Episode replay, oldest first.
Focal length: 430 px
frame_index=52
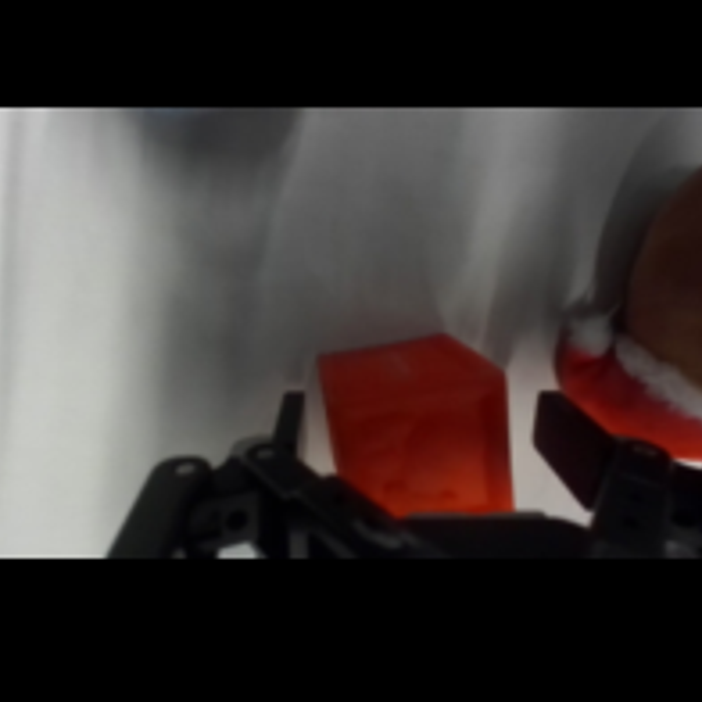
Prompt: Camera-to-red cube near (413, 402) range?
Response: 12.8cm.

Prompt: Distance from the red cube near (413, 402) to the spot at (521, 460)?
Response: The distance is about 9.9cm.

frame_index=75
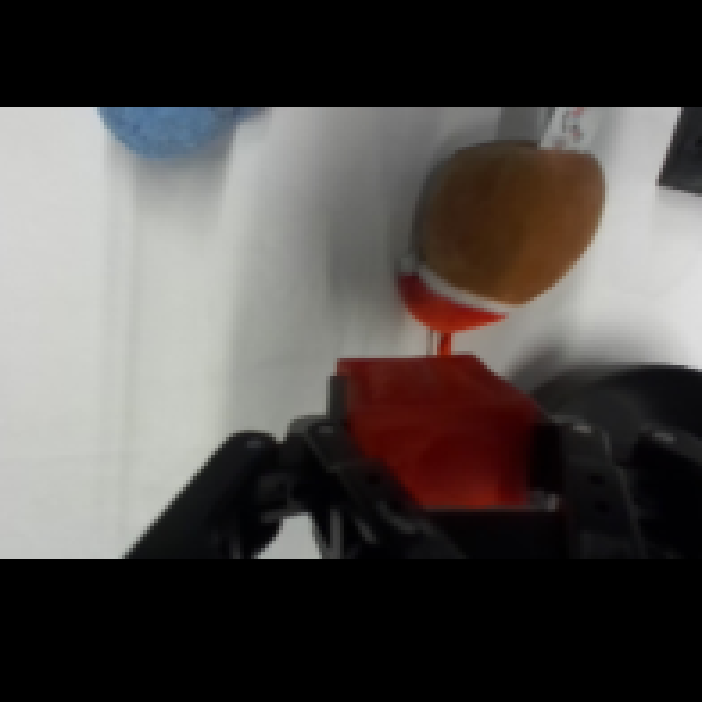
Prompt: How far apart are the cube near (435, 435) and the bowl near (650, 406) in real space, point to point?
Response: About 28.8cm apart.

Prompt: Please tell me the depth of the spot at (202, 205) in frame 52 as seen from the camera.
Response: Its depth is about 15.1cm.

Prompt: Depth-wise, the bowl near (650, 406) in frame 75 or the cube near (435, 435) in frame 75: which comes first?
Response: The cube is nearer.

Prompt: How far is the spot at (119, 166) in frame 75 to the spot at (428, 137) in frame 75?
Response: Somewhere around 20.8cm.

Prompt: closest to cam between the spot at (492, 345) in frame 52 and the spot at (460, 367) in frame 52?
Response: The spot at (460, 367) in frame 52, I think.

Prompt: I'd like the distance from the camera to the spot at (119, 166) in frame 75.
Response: The depth is 28.3cm.

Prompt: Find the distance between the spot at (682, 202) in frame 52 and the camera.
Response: 14.7cm or so.

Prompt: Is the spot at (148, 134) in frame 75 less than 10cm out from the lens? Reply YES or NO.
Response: NO.

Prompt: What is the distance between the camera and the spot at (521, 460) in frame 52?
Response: Approximately 20.0cm.

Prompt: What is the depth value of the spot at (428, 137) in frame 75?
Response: Estimated at 29.4cm.

